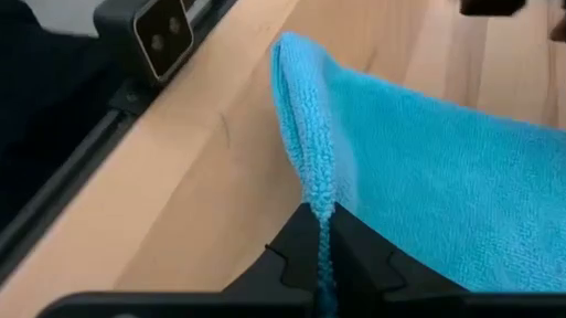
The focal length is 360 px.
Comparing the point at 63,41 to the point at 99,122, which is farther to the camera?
the point at 63,41

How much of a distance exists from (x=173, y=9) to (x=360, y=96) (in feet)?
0.388

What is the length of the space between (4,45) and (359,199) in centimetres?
55.8

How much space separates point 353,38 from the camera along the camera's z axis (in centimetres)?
25.3

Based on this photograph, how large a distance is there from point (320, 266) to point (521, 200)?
0.136 meters

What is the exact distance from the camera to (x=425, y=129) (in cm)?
19.3

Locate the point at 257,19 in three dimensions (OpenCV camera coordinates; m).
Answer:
(-0.019, -0.103, 0.265)

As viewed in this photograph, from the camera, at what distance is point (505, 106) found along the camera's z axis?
0.219 m

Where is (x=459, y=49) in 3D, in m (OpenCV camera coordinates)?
(0.123, -0.077, 0.248)

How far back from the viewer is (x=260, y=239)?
0.562ft

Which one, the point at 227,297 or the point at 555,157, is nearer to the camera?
the point at 227,297

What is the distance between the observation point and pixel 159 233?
0.172 meters

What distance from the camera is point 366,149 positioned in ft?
0.612

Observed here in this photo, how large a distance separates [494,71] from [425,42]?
0.162 ft

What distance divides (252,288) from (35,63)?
0.559 meters

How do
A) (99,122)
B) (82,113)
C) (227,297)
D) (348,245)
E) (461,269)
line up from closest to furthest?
(227,297) < (348,245) < (461,269) < (99,122) < (82,113)

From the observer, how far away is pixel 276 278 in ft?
0.203

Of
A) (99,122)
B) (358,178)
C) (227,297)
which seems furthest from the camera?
(99,122)

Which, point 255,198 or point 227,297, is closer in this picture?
point 227,297

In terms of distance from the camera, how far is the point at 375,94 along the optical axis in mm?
200

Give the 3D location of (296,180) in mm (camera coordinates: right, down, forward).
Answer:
(7, 11, 190)

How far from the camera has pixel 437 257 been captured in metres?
0.159

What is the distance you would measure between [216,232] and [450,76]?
0.178 meters
